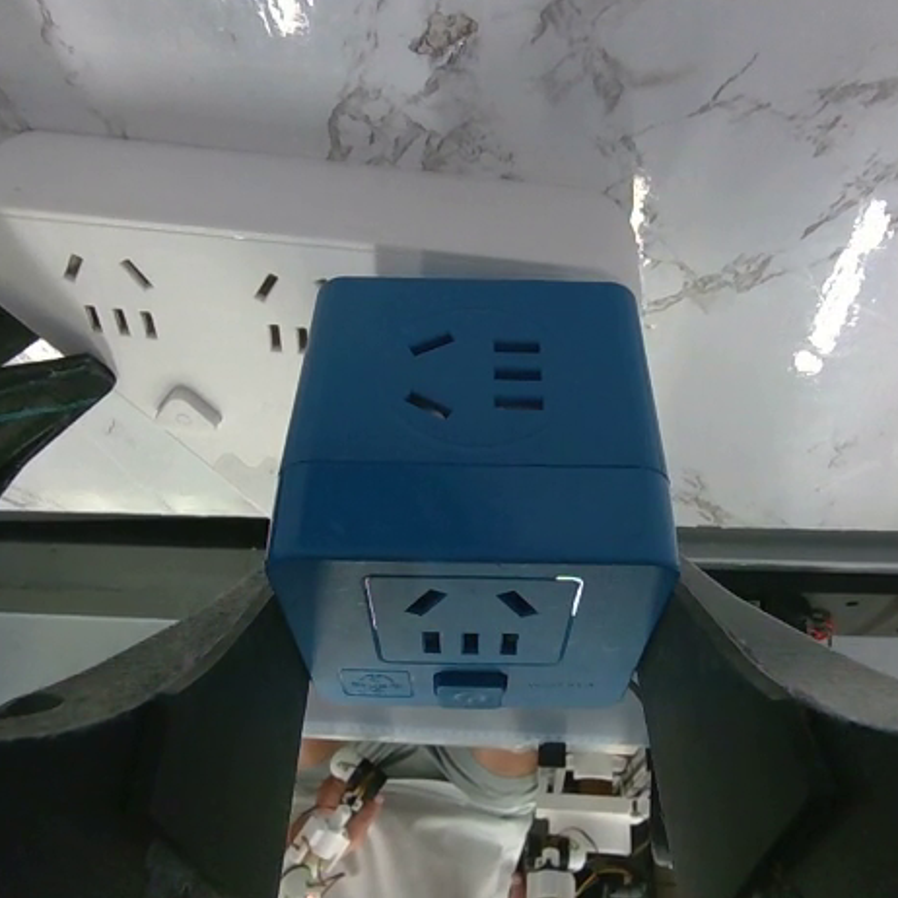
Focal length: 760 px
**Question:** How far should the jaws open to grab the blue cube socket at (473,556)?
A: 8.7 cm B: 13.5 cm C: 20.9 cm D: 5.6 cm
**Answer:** D

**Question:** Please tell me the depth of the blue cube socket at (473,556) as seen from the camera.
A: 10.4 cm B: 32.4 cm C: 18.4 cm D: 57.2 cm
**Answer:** A

